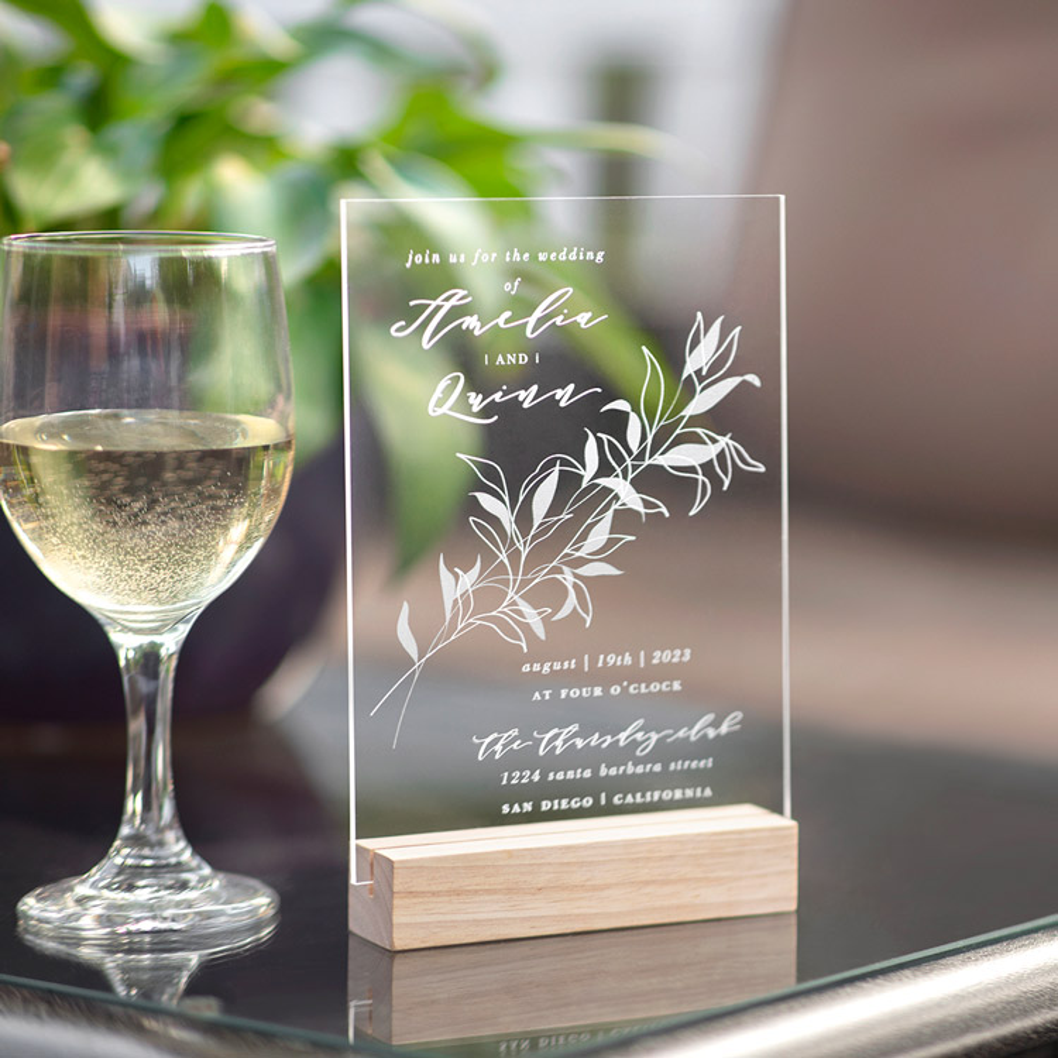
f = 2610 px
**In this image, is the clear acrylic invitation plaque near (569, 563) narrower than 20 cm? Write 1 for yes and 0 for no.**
1

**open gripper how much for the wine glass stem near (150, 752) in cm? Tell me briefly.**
1.0 cm

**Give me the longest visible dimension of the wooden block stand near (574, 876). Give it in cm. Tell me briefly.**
11.7 cm, roughly.

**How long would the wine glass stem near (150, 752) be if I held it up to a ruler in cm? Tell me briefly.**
close to 6.2 cm

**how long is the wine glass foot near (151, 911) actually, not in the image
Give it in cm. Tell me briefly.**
It measures roughly 6.7 cm.

